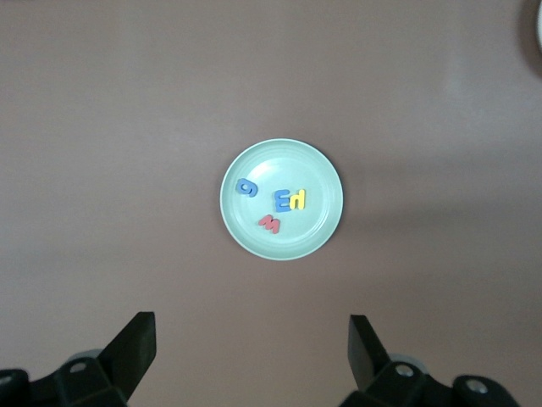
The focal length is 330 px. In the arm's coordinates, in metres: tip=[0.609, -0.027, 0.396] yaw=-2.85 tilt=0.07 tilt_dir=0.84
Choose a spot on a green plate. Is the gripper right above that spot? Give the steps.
Green plate: at (277, 164)
Where the gripper would land: (281, 214)
Error right in the image ≈ -0.006 m
Error up in the image ≈ 0.083 m
Image right, in the arm's axes = (cos(yaw), sin(yaw)) = (cos(-2.85), sin(-2.85)) = (-0.958, -0.287)
Image up, in the arm's axes = (-sin(yaw), cos(yaw)) = (0.287, -0.958)
Move = error right × image right + error up × image up = -0.006 × (-0.958, -0.287) + 0.083 × (0.287, -0.958) = (0.030, -0.078) m
Goal = tip + move = (0.609, -0.027) + (0.030, -0.078) = (0.639, -0.105) m
Length of the move = √(0.030² + (-0.078)²) = 0.084 m
Lined up (within 0.02 m)? 0.084 ≥ 0.02, so no
